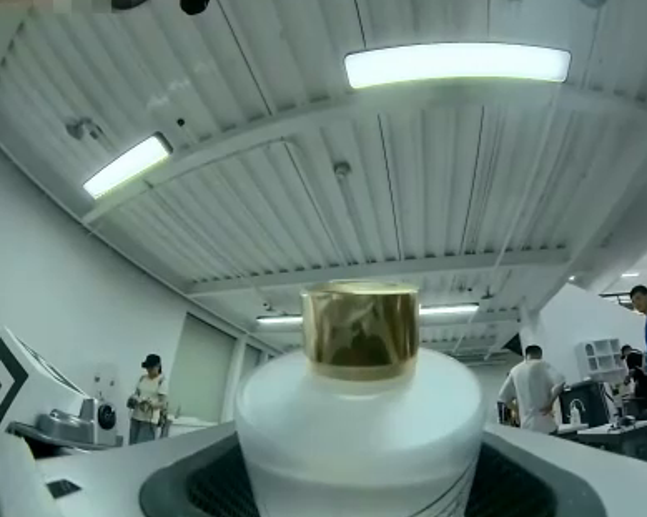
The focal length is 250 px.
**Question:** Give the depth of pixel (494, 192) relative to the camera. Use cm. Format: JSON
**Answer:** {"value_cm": 189.5}

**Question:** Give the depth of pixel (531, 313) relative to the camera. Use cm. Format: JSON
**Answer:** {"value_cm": 317.6}

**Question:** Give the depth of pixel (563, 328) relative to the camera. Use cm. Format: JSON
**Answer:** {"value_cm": 306.8}

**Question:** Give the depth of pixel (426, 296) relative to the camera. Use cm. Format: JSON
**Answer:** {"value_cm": 355.7}

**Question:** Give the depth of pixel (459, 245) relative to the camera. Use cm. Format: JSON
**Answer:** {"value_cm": 254.0}

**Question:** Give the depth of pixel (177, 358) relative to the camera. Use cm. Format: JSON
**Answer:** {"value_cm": 375.2}

